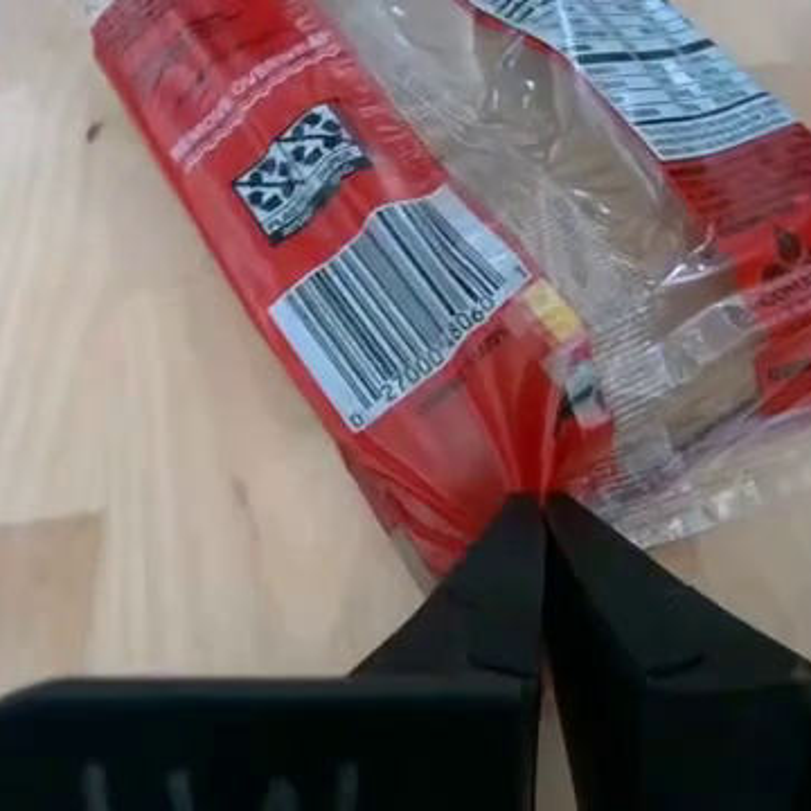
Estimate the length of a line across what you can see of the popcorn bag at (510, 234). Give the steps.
Physical span ≈ 9.8 cm
Edges: (286, 367), (757, 88)
Span in the image = √((757 − 286)² + (367 − 88)²) = 547 px
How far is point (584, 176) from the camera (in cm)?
12.8
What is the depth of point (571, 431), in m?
0.108
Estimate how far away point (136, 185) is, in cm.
14.9
